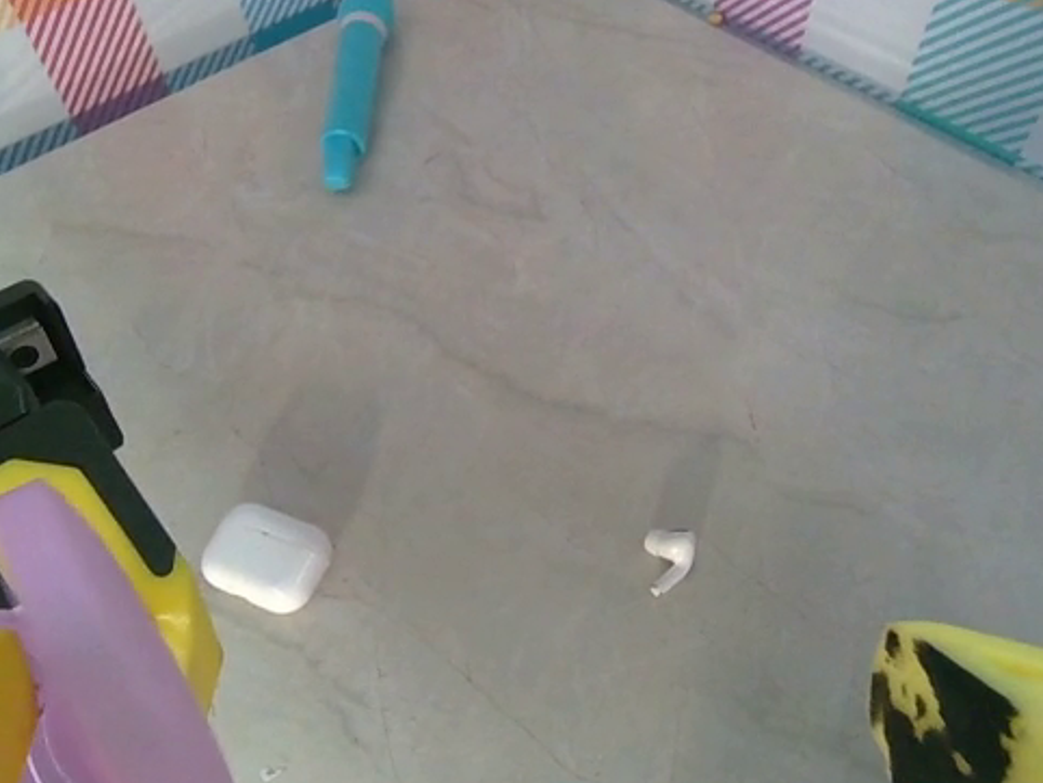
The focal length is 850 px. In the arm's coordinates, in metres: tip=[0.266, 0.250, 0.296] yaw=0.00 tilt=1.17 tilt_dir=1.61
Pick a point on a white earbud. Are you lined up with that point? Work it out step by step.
White earbud: pixel (669, 556)
Where the gripper would land if lowered vertically: below the image
Error right in the image ≈ 0.080 m
Error up in the image ≈ 0.149 m
Image right, in the arm's axes = (cos(yaw), sin(yaw)) = (cos(0.00), sin(0.00)) = (1.000, 0.000)
Image up, in the arm's axes = (-sin(yaw), cos(yaw)) = (0.000, 1.000)
Move = error right × image right + error up × image up = 0.080 × (1.000, 0.000) + 0.149 × (0.000, 1.000) = (0.080, 0.149) m
New position = tip + move = (0.266, 0.250) + (0.080, 0.149) = (0.346, 0.399) m
Distance to move = √(0.080² + 0.149²) = 0.169 m
Lined up (within 0.02 m)? 0.169 ≥ 0.02, so no
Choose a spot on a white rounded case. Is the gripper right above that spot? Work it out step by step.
White rounded case: pixel (267, 556)
Where the gripper would land if lowered vertically: below the image
Error right in the image ≈ -0.106 m
Error up in the image ≈ 0.154 m
Image right, in the arm's axes = (cos(yaw), sin(yaw)) = (cos(0.00), sin(0.00)) = (1.000, 0.000)
Image up, in the arm's axes = (-sin(yaw), cos(yaw)) = (0.000, 1.000)
Move = error right × image right + error up × image up = -0.106 × (1.000, 0.000) + 0.154 × (0.000, 1.000) = (-0.106, 0.154) m
New position = tip + move = (0.266, 0.250) + (-0.106, 0.154) = (0.160, 0.404) m
Distance to move = √((-0.106)² + 0.154²) = 0.187 m
Lined up (within 0.02 m)? 0.187 ≥ 0.02, so no
